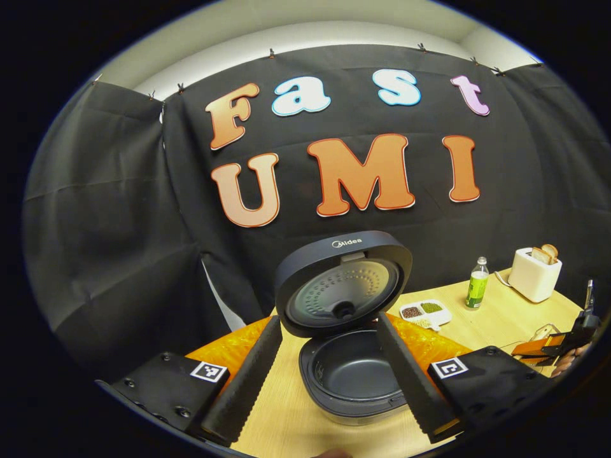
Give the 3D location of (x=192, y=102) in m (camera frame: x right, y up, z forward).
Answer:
(-0.631, 0.767, 0.766)

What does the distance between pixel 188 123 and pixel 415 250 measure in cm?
126.9

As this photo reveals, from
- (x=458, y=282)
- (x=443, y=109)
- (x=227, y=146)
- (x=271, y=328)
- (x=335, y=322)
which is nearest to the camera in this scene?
(x=271, y=328)

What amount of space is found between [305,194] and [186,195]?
61.0cm

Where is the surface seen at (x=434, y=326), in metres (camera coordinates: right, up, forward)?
(0.371, -0.327, 0.444)

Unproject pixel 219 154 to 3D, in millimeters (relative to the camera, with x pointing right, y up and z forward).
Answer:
(-394, 378, 808)

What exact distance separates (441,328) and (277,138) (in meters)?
0.942

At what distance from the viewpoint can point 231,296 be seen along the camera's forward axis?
3.413ft

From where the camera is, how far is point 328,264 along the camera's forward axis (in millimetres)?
242

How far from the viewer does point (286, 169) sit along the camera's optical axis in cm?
74.3

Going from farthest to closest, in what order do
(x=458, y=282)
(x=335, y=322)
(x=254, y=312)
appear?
1. (x=254, y=312)
2. (x=458, y=282)
3. (x=335, y=322)

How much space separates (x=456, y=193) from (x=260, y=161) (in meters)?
0.768

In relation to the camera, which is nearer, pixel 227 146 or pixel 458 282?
pixel 458 282

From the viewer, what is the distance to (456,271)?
2.091 feet

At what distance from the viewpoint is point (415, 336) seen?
9.2 centimetres

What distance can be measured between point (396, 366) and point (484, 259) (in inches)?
23.76

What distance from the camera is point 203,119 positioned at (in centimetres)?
77.5

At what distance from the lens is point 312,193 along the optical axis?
73.8 centimetres

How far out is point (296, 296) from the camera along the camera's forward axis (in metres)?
0.285

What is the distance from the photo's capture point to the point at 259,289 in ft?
3.276

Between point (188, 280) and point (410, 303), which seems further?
point (188, 280)

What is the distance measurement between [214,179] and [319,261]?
0.808 m

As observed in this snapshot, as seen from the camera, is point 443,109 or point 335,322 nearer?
point 335,322
